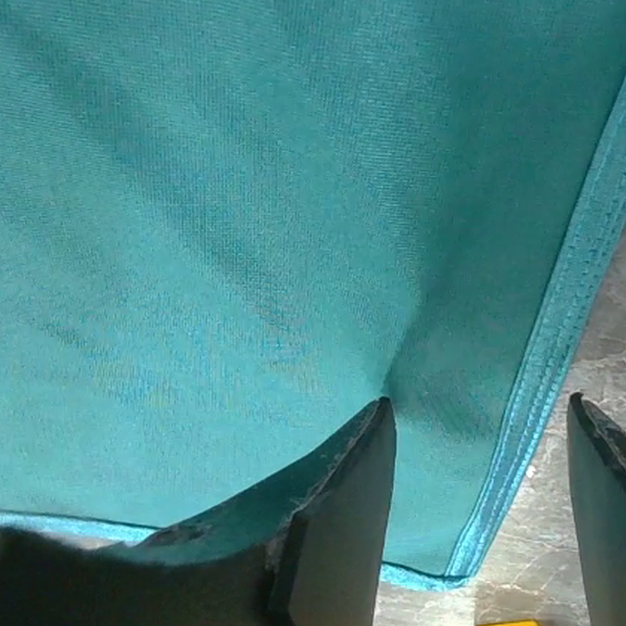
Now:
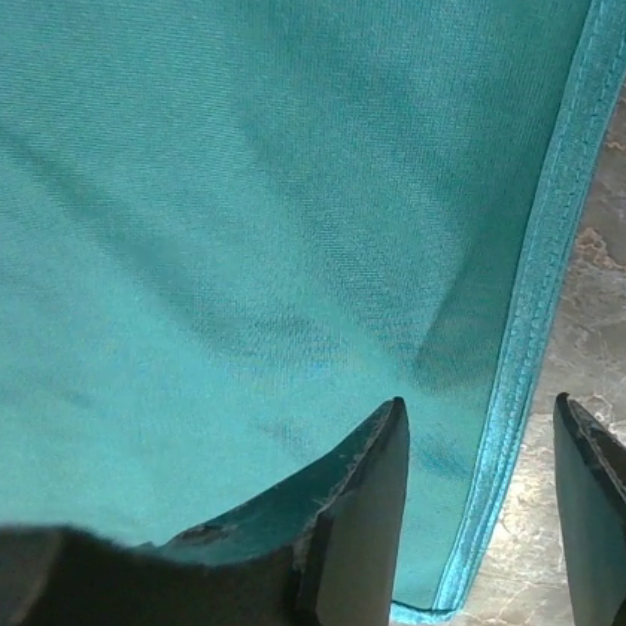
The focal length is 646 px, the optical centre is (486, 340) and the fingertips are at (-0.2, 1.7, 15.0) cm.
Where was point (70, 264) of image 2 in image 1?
[57, 164]
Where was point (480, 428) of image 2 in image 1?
[512, 379]
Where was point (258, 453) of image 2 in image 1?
[265, 400]
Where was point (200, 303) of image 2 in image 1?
[209, 215]
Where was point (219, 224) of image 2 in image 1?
[236, 123]
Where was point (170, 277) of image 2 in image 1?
[177, 183]
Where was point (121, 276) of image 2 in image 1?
[117, 182]
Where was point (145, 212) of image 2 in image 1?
[150, 103]
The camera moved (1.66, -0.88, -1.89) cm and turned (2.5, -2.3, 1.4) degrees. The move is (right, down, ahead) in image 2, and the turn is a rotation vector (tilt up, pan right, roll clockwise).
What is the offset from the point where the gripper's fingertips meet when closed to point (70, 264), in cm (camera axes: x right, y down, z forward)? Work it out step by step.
Match in image 1: (57, 164)
Lens distortion: small
Corrected for the turn = (57, 164) rotated by (-2.5, 2.3, -1.4) degrees = (94, 208)
Parallax in y = 208 - 264 = -56 px
Pixels from centre = 208 - 340 = -132 px
Depth = (focal length * move down - pixels from centre * move ahead) / parallax = (646 * (-0.88) - (-132) * (-1.89)) / (-56) = (-568.48 - 249.48) / (-56) = -817.96 / (-56) = 14.6 cm
Right of the camera = (x - centre x) * depth / focal length = (70 - 486) * 14.6 / 646 = -9.4 cm
Down from the camera = (y - centre y) * depth / focal length = (264 - 340) * 14.6 / 646 = -1.7 cm
Offset = (right, down, depth) - fingertips = (-9.4, -1.7, 14.6) - (-0.2, 1.7, 15.0) = (-9.2, -3.4, -0.4) cm
If I closed now, would that point be between the fingertips? no
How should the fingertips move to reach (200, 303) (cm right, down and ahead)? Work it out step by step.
Match in image 1: (209, 215)
Lens distortion: small
Corrected for the turn = (209, 215) rotated by (-2.5, 2.3, -1.4) degrees = (238, 252)
Parallax in y = 252 - 303 = -51 px
Pixels from centre = 252 - 340 = -88 px
Depth = (focal length * move down - pixels from centre * move ahead) / parallax = (646 * (-0.88) - (-88) * (-1.89)) / (-51) = (-568.48 - 166.32) / (-51) = -734.8 / (-51) = 14.4 cm
Right of the camera = (x - centre x) * depth / focal length = (200 - 486) * 14.4 / 646 = -6.4 cm
Down from the camera = (y - centre y) * depth / focal length = (303 - 340) * 14.4 / 646 = -0.8 cm
Offset = (right, down, depth) - fingertips = (-6.4, -0.8, 14.4) - (-0.2, 1.7, 15.0) = (-6.2, -2.5, -0.6) cm
If I closed now, would that point be between the fingertips? no
